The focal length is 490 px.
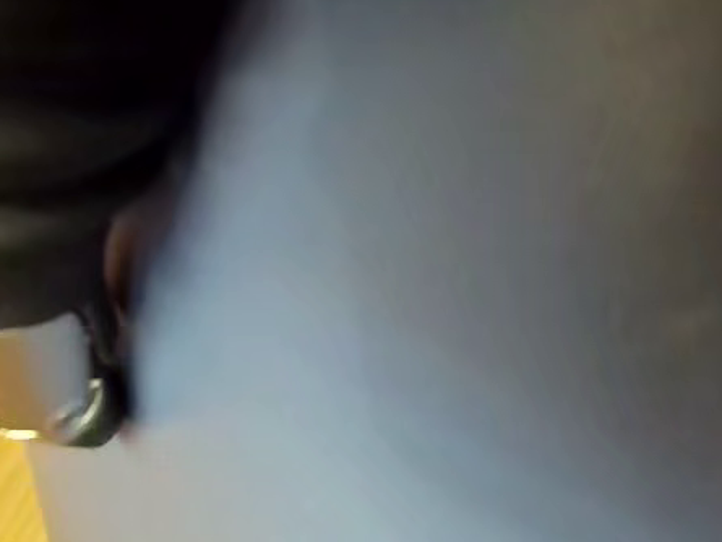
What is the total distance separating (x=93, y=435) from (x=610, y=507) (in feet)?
0.355

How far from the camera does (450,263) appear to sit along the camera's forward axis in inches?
2.24

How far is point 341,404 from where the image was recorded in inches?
4.01

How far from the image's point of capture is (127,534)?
12.0cm

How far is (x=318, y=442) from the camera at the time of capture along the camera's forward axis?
0.359 ft

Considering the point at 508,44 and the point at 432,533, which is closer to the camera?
the point at 508,44

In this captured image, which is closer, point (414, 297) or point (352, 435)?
point (414, 297)

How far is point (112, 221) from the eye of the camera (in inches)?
4.27

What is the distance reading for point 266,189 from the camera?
0.069 m

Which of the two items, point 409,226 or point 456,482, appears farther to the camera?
point 456,482

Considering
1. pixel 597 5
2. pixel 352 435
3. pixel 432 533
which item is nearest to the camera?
pixel 597 5

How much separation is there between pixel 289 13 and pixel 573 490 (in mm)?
66

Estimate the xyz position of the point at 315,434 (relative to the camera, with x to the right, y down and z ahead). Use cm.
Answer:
(-1.0, 3.7, 11.0)

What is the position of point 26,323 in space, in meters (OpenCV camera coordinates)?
(-0.067, 0.011, 0.099)

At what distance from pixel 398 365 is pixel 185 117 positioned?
0.047 m

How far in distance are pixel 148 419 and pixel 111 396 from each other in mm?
35

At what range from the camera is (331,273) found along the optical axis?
0.220 ft

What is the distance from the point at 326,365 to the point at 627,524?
0.208 ft

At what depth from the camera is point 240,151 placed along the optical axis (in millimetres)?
70

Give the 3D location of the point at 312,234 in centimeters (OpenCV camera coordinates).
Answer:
(-0.7, -0.5, 6.7)

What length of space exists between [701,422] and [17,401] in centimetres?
11.7

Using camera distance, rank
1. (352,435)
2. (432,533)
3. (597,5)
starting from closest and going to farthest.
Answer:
(597,5), (432,533), (352,435)

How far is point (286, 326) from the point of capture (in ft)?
0.347
